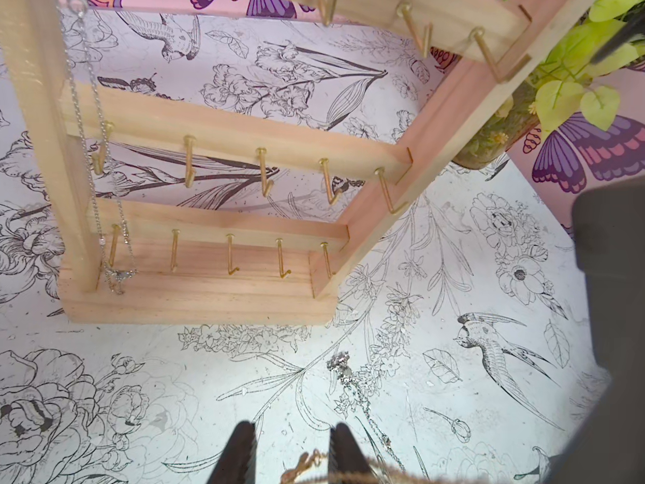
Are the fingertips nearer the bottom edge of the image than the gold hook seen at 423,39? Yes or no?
yes

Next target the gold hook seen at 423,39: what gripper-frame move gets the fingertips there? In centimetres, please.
right by 5.7 cm, up by 9.4 cm, forward by 11.3 cm

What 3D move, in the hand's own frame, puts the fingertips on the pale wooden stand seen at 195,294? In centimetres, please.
left by 8.8 cm, down by 8.8 cm, forward by 19.5 cm

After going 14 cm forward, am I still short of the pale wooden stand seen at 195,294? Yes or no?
yes

